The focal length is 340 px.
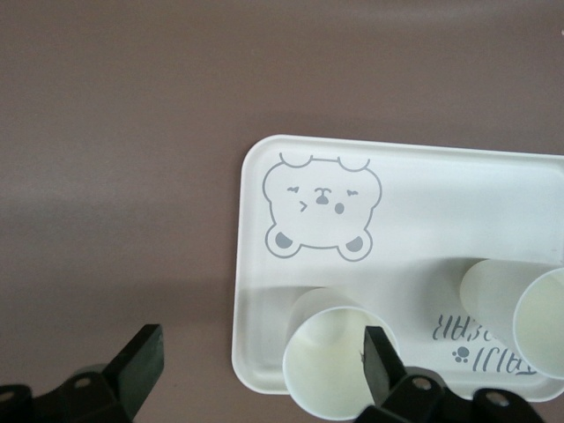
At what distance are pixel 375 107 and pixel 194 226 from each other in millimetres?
188

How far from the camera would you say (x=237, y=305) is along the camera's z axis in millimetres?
289

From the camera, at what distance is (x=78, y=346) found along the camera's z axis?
295 millimetres

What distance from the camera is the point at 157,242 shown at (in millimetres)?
294

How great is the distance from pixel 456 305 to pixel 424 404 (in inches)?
9.64

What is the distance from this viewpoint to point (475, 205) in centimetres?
30.3

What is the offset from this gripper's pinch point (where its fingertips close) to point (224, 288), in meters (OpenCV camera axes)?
(-0.043, 0.002, 0.135)

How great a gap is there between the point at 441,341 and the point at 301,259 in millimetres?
150

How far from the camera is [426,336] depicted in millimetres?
308

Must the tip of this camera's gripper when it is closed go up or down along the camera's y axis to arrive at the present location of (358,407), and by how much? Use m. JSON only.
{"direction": "down", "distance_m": 0.066}

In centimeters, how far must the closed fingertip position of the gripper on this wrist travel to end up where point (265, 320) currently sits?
13.9

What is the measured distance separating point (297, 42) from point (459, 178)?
0.185 metres

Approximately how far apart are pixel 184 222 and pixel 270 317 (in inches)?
4.41

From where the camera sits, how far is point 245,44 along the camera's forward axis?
11.36 inches

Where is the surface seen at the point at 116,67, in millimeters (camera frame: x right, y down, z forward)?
(-141, -124, 285)

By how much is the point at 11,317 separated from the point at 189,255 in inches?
6.37

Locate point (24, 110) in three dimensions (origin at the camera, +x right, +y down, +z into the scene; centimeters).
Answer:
(-21.8, -8.8, 28.3)

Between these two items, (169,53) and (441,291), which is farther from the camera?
(441,291)

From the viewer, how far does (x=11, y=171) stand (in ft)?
0.936

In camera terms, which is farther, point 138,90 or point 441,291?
point 441,291

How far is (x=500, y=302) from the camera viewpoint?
244 mm

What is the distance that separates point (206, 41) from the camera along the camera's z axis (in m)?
0.287

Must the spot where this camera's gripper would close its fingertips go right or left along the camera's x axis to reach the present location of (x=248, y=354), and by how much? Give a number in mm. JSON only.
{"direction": "left", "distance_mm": 21}

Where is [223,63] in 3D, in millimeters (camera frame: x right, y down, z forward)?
(-52, -129, 289)
